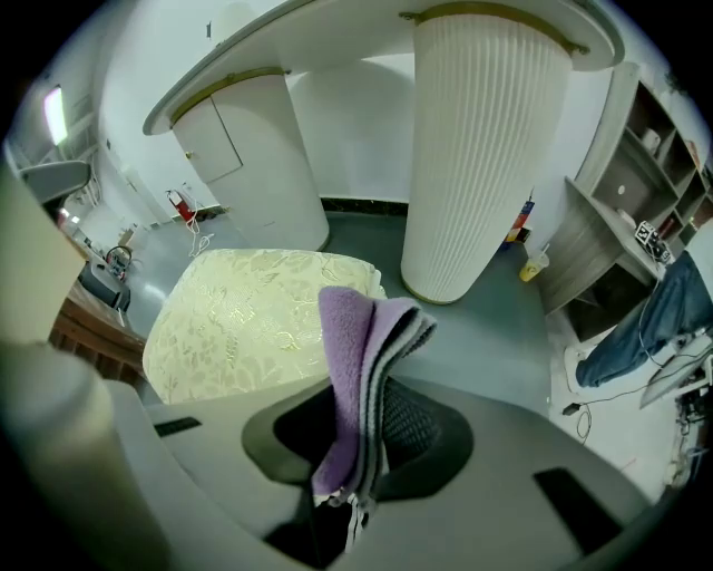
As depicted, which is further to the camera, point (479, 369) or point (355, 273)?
point (479, 369)

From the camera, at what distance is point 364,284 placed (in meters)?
0.171

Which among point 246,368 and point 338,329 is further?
point 246,368

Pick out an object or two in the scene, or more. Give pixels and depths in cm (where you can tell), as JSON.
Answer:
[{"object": "ribbed column", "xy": [490, 146]}, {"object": "seat", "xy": [251, 325], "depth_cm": 14.5}, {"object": "cloth", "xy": [362, 358], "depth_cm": 9.0}]

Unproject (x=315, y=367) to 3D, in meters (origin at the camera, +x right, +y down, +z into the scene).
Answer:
(-0.032, 0.059, 0.120)

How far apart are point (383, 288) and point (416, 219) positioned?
31.3cm

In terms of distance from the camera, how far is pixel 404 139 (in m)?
0.545

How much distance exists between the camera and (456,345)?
50.2 cm

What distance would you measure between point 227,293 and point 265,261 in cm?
6.0

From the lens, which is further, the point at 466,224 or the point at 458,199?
the point at 466,224

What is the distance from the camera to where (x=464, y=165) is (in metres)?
0.215

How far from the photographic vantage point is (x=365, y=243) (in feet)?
2.612

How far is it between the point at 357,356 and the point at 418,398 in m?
0.038

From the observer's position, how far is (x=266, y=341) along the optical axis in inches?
5.28

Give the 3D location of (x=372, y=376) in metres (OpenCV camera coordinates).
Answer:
(0.008, 0.047, 0.087)

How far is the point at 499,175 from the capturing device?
195mm

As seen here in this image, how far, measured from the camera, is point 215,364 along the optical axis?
0.410 ft

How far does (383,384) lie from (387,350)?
0.020 m
